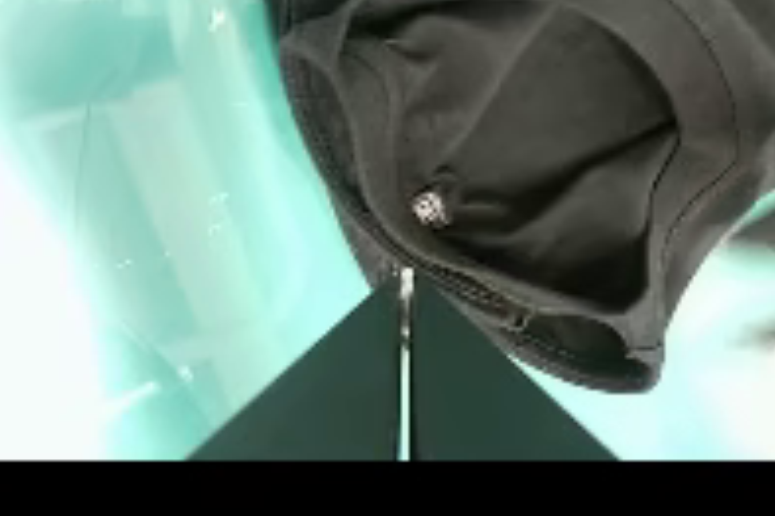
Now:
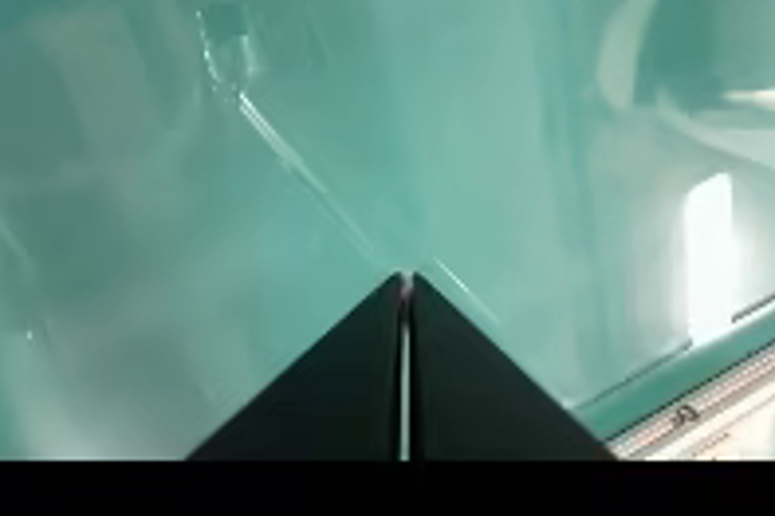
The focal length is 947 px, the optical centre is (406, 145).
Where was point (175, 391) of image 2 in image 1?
out of view
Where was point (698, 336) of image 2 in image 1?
out of view
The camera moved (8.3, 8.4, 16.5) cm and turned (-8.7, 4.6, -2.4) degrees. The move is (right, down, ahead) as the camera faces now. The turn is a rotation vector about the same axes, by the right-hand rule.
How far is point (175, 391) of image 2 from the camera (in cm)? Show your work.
Same point in image 1: out of view, so can't triangulate
Depth by eye ~ 32.1 cm
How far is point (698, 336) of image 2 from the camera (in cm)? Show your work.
Same point in image 1: out of view, so can't triangulate
Depth by eye ~ 43.1 cm
